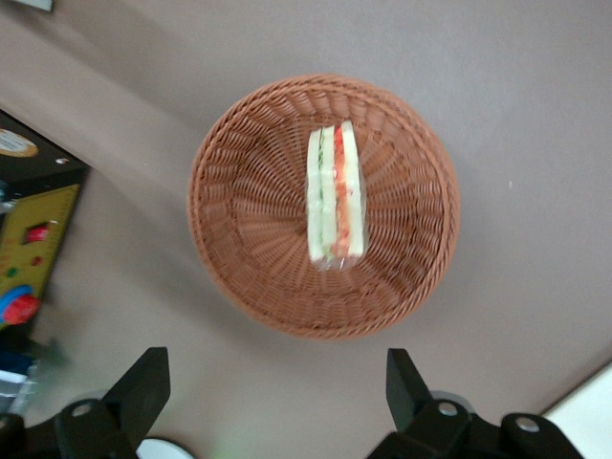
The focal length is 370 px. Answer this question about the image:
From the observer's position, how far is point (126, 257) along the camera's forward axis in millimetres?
517

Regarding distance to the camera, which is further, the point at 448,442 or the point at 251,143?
the point at 251,143

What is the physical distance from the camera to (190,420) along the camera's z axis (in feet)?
1.959

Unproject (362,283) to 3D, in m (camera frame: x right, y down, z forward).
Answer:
(0.066, 0.060, 0.455)

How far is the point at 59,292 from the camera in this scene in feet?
1.823

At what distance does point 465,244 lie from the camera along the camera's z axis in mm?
433

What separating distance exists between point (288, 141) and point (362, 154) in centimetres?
8.4

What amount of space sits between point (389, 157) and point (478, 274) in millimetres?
179

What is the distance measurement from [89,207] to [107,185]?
4.5 cm

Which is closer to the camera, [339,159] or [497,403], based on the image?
[339,159]

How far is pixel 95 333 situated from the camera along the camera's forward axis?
571mm

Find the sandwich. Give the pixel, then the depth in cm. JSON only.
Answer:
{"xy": [335, 196], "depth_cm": 34.1}

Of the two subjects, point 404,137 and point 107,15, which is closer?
point 404,137

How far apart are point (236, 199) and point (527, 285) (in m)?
0.361

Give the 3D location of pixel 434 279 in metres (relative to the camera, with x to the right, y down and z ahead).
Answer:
(0.134, 0.048, 0.393)

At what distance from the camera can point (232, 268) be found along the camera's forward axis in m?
0.453

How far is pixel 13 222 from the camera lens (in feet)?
1.316

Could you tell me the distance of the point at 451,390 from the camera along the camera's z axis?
499mm
